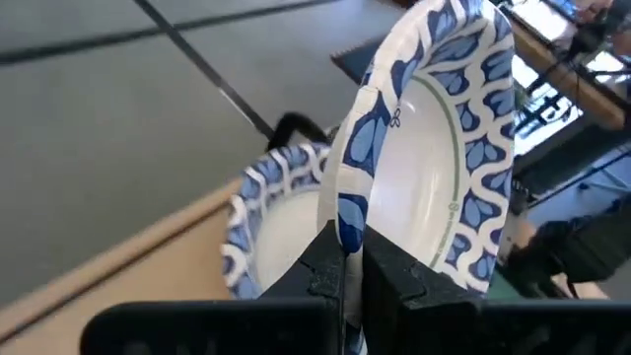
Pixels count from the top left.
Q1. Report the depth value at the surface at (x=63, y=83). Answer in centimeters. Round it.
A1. The surface at (x=63, y=83) appears at a camera distance of 127 cm.

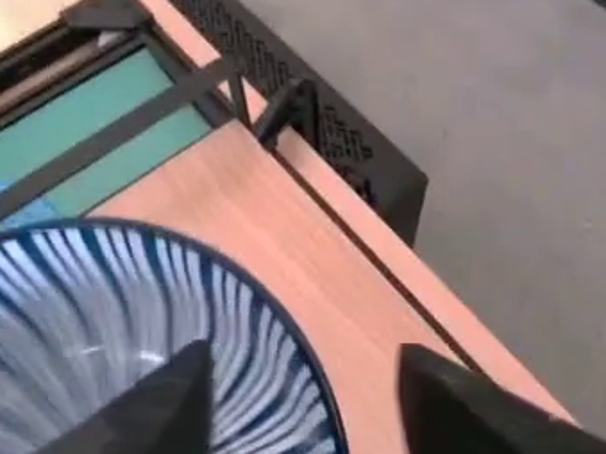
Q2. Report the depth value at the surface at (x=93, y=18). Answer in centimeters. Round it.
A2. The surface at (x=93, y=18) appears at a camera distance of 46 cm.

